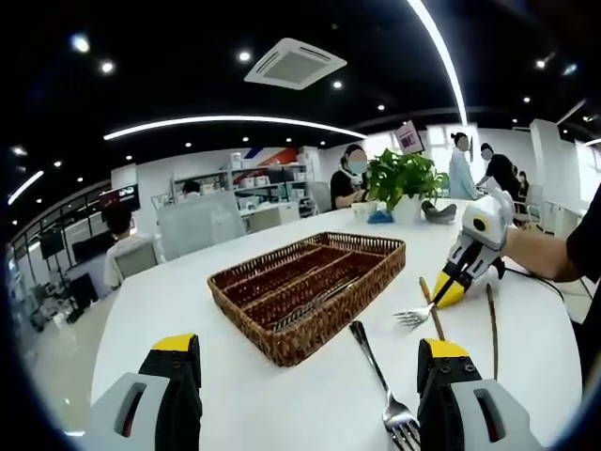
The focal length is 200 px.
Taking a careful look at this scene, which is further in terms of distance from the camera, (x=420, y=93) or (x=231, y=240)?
(x=420, y=93)

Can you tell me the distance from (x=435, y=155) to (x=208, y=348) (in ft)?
18.139

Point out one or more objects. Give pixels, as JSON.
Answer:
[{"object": "dark sleeve", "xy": [587, 240]}]

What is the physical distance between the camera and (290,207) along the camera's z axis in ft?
10.617

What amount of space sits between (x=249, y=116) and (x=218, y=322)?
3.972 meters

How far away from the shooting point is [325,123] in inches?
173.41

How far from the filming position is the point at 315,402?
0.143m

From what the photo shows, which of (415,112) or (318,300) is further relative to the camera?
(415,112)

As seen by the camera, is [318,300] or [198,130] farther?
[198,130]

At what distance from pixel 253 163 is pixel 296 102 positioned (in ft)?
8.098

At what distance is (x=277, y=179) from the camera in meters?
3.821

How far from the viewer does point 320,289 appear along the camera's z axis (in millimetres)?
334

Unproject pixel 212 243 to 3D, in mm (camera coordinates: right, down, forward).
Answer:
(-499, 0, 912)

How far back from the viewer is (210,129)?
11.754 feet

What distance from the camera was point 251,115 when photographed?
130.55 inches

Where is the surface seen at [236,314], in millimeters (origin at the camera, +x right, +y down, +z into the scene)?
(-100, 93, 237)

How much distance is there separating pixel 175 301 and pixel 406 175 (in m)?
0.826

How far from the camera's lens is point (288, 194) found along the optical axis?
12.946ft
